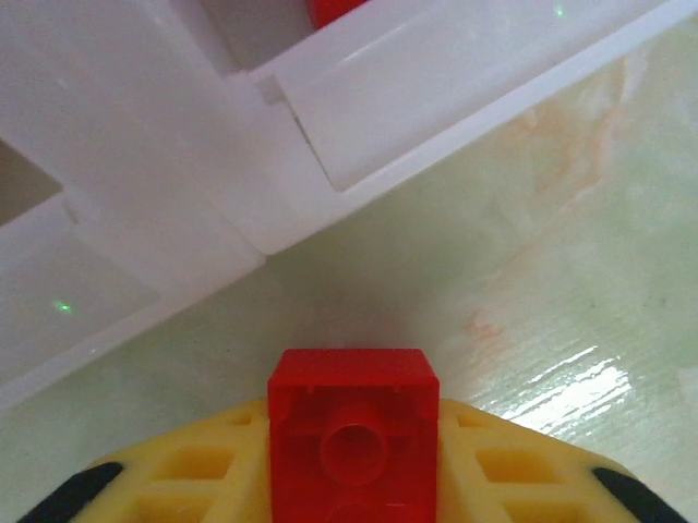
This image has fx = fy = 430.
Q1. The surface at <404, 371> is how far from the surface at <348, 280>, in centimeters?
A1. roughly 2.8 centimeters

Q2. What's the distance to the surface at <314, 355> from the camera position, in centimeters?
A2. roughly 9.3 centimeters

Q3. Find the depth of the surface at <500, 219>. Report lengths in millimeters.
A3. roughly 99 millimeters

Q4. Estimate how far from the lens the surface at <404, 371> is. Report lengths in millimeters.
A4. roughly 80 millimeters

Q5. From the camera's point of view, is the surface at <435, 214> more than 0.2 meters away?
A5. no

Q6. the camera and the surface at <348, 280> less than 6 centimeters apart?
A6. no

